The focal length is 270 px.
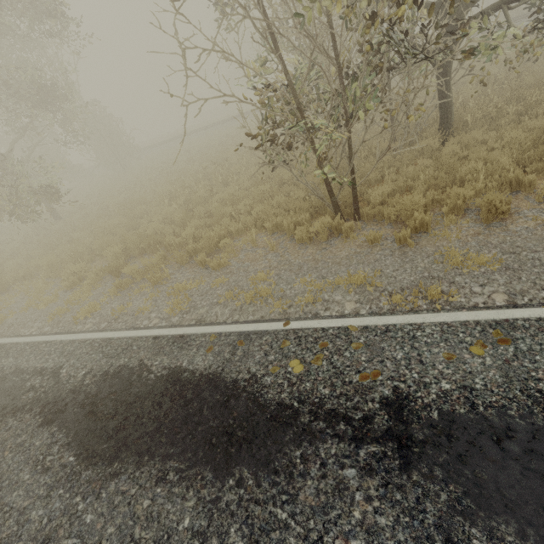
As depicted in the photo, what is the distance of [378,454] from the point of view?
262 cm

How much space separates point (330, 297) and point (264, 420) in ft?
7.59

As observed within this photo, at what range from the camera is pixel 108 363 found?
4.90 metres

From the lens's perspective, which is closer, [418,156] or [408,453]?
[408,453]

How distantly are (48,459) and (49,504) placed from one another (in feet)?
2.19

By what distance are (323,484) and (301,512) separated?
0.99 feet

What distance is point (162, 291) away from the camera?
6.70 m

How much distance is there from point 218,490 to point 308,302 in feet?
9.59

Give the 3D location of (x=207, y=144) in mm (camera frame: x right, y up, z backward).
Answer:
(-4899, 9766, -20766)

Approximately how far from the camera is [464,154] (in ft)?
22.8

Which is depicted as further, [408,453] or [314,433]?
[314,433]

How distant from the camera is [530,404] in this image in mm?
2580

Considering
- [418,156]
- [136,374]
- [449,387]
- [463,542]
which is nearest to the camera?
[463,542]

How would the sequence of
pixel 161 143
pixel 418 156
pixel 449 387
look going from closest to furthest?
pixel 449 387, pixel 418 156, pixel 161 143

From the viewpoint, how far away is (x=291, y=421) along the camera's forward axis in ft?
10.2

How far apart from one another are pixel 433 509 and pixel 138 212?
1324cm

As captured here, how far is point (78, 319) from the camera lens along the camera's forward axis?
6867mm

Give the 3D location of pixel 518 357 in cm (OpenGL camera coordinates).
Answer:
(267, -93, -295)

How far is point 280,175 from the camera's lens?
10.0m

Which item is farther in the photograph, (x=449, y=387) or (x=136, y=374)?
(x=136, y=374)

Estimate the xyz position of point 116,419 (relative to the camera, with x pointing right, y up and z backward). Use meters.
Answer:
(-2.21, -2.09, -3.86)

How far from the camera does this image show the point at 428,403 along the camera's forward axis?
2842mm

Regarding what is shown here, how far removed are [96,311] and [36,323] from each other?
6.61 feet
